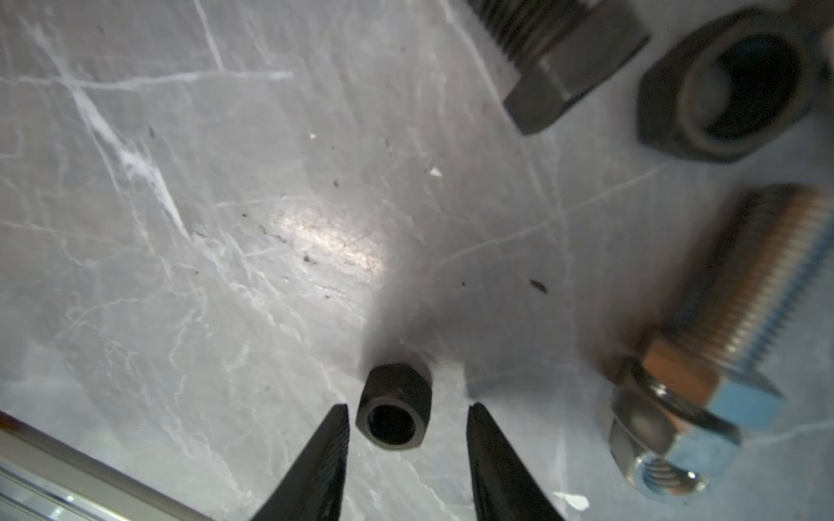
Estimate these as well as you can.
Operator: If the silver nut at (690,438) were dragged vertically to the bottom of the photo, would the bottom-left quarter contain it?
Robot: no
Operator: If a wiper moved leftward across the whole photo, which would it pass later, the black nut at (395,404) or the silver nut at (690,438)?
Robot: the black nut
